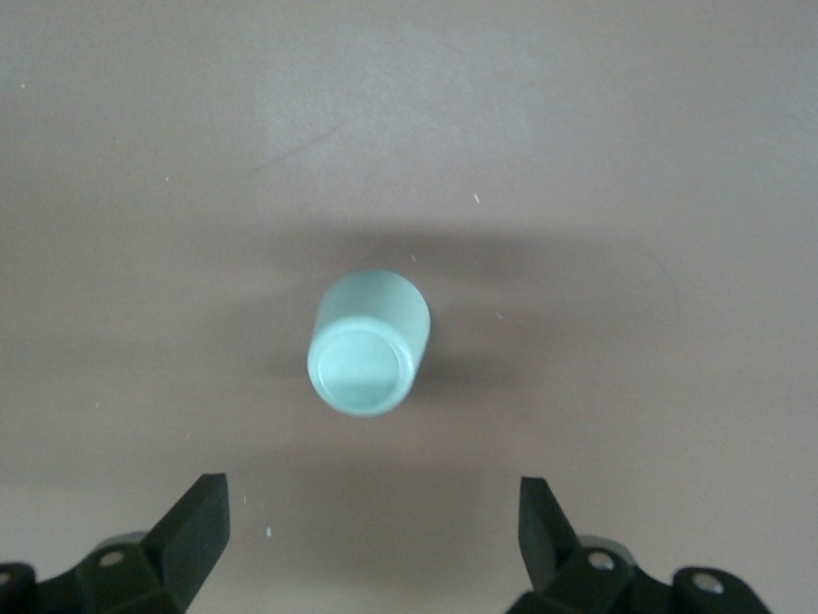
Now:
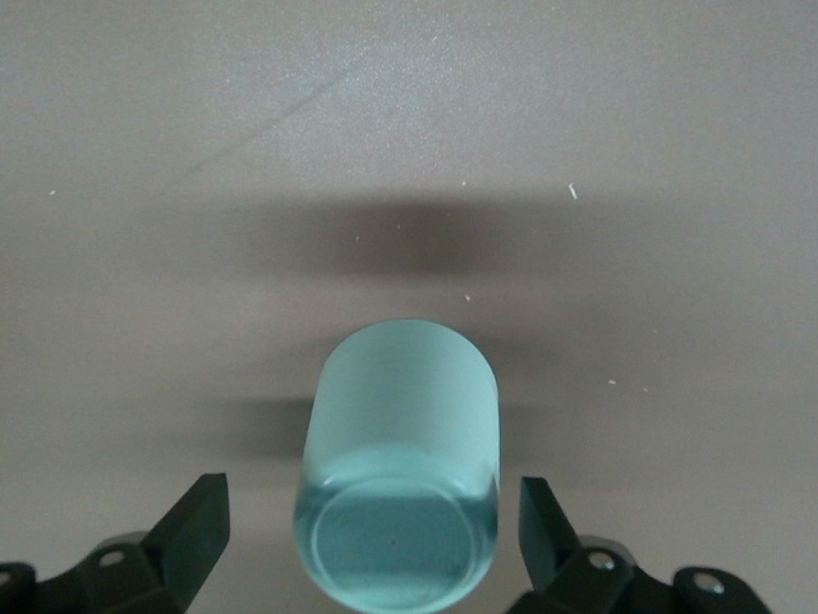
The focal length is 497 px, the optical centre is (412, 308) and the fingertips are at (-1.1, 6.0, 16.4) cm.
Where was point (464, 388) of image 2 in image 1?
[405, 304]
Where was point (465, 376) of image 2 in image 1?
[407, 300]
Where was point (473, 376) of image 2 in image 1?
[413, 301]
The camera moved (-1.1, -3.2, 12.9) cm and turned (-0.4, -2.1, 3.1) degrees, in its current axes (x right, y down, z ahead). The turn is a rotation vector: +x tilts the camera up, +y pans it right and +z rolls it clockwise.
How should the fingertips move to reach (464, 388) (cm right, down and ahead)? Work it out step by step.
Match in image 1: (405, 304)
Lens distortion: small
With the camera's turn undone = (405, 304) rotated by (0.4, 2.1, -3.1) degrees = (423, 300)
Disparity in y = 300 - 388 = -88 px
Pixels from centre = 300 - 308 = -8 px
Depth = (focal length × move down - pixels from centre × move ahead) / disparity = (497 × (-3.2) - (-8) × 12.9) / (-88) = (-1590.4 - (-103.2)) / (-88) = -1487.2 / (-88) = 16.9 cm
Right of the camera = (x - centre x) × depth / focal length = (464 - 412) × 16.9 / 497 = 1.8 cm
Down from the camera = (y - centre y) × depth / focal length = (388 - 308) × 16.9 / 497 = 2.7 cm
Offset = (right, down, depth) - fingertips = (1.8, 2.7, 16.9) - (-1.1, 6.0, 16.4) = (2.9, -3.3, 0.5) cm
If I closed now, would that point be between the fingertips? no
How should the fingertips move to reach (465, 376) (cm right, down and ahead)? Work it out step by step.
Match in image 1: (407, 300)
Lens distortion: small
With the camera's turn undone = (407, 300) rotated by (0.4, 2.1, -3.1) degrees = (425, 296)
Disparity in y = 296 - 376 = -80 px
Pixels from centre = 296 - 308 = -12 px
Depth = (focal length × move down - pixels from centre × move ahead) / disparity = (497 × (-3.2) - (-12) × 12.9) / (-80) = (-1590.4 - (-154.8)) / (-80) = -1435.6 / (-80) = 17.9 cm
Right of the camera = (x - centre x) × depth / focal length = (465 - 412) × 17.9 / 497 = 1.9 cm
Down from the camera = (y - centre y) × depth / focal length = (376 - 308) × 17.9 / 497 = 2.4 cm
Offset = (right, down, depth) - fingertips = (1.9, 2.4, 17.9) - (-1.1, 6.0, 16.4) = (3.0, -3.6, 1.5) cm
If I closed now, would that point be between the fingertips? no
